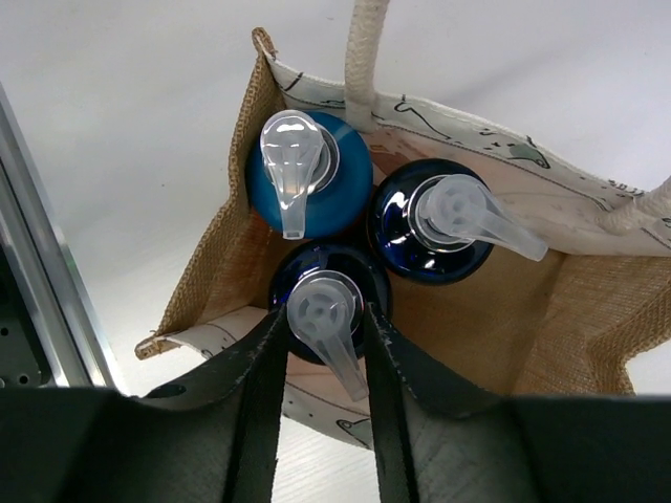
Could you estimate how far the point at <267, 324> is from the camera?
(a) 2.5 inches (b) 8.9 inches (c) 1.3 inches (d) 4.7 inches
d
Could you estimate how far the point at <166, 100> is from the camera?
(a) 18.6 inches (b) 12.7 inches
b
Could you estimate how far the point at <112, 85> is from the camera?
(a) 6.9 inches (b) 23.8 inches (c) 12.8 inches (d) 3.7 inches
c
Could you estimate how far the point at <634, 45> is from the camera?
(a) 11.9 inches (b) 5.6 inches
a
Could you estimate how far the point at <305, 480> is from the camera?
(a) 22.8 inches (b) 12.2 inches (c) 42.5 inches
b
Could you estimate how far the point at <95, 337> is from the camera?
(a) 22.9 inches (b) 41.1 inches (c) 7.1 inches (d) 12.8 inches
d
